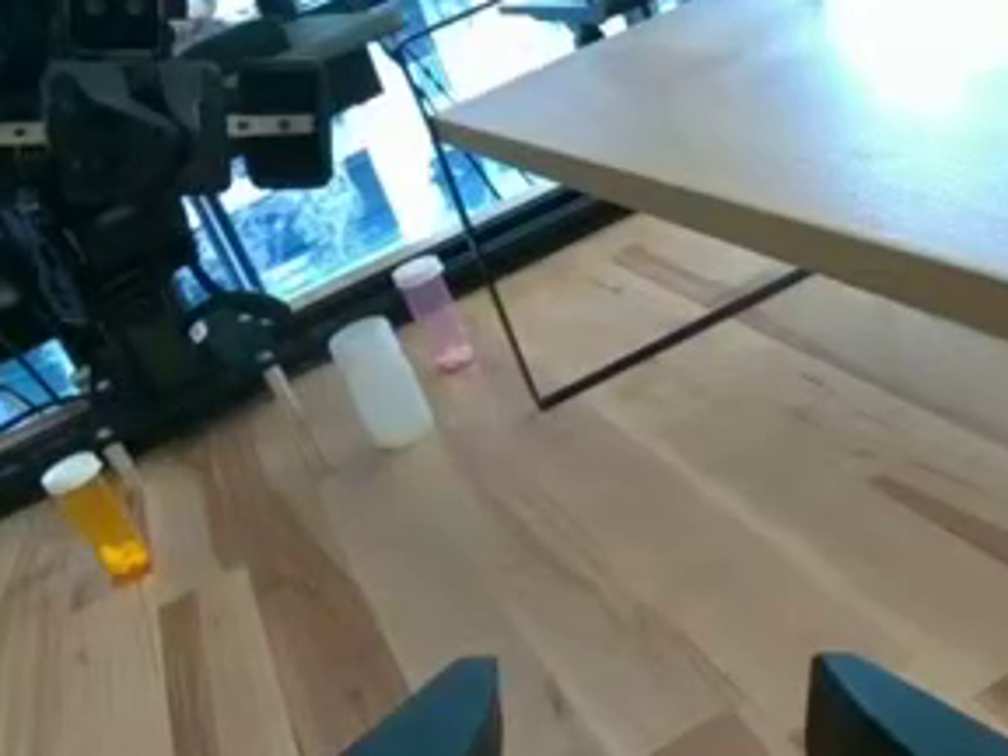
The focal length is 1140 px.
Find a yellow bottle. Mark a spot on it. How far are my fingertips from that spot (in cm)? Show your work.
Where the fingertips would meet: pixel (675, 698), depth ~ 10.9 cm
Yellow bottle: pixel (78, 484), depth ~ 54.1 cm
Ahead = object depth - fingertip depth = 54.1 - 10.9 = 43.2 cm
Right of the fingertips ~ -24.4 cm
Down from the fingertips ~ -2.8 cm
Straight-line distance = sqrt(ahead**2 + right**2 + down**2) = sqrt(43.2**2 + (-24.4)**2 + (-2.8)**2) = 49.7 cm
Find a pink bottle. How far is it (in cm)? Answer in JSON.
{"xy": [421, 281], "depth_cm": 66.3}
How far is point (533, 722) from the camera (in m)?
0.360
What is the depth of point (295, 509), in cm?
55.6
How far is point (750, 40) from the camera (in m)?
0.378
